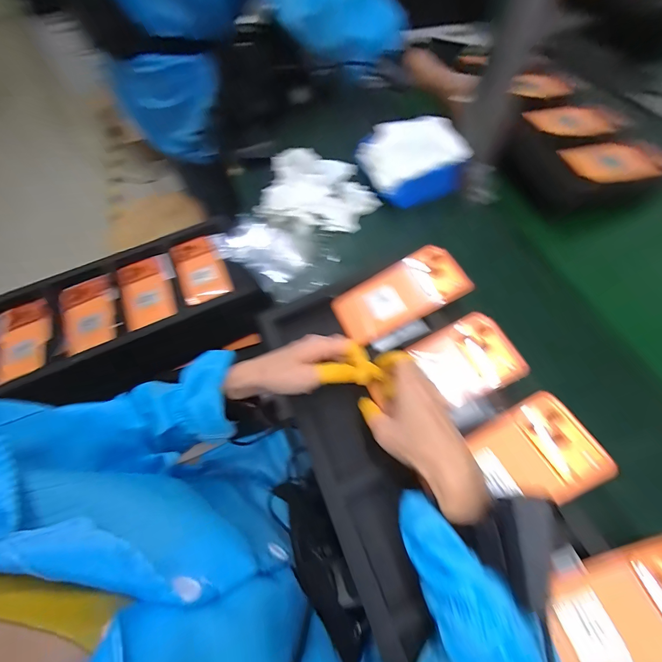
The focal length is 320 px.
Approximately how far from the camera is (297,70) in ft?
2.014

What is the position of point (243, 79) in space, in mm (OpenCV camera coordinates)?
(-178, -507, 651)

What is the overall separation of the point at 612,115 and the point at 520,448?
1.967ft

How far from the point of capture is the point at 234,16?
0.684 m

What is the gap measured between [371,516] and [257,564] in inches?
4.55

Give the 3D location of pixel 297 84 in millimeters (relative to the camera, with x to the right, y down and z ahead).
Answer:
(-69, -504, 661)

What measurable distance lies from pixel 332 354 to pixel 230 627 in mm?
230

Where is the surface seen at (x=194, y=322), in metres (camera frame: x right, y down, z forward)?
(-0.232, -0.015, 0.545)

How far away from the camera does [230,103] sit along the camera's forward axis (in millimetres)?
673

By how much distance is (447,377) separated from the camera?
0.369 meters

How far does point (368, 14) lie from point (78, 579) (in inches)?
30.65

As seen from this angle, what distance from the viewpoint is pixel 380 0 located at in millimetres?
529

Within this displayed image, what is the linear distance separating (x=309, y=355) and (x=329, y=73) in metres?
0.628

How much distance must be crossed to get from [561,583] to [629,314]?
2.033 ft

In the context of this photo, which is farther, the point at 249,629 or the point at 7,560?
the point at 249,629

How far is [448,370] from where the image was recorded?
1.222 feet

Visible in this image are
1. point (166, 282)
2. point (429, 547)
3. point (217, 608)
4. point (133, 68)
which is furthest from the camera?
point (133, 68)

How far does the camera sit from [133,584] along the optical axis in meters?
0.181

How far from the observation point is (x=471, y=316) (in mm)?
382

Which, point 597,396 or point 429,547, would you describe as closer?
point 429,547

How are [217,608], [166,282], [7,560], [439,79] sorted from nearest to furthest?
[7,560] < [217,608] < [439,79] < [166,282]

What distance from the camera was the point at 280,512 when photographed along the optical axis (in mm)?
406
